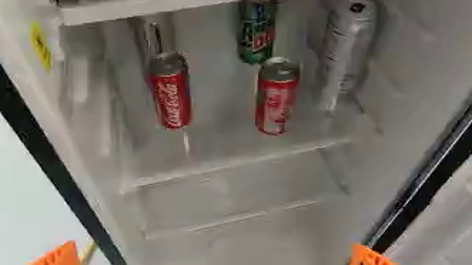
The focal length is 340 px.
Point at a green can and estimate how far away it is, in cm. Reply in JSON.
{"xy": [257, 33], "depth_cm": 58.1}
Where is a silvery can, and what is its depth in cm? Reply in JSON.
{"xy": [154, 36], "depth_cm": 51.0}
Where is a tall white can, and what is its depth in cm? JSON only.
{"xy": [348, 50], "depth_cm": 46.4}
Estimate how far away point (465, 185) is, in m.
0.328
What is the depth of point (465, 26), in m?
0.341
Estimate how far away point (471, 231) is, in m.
0.348
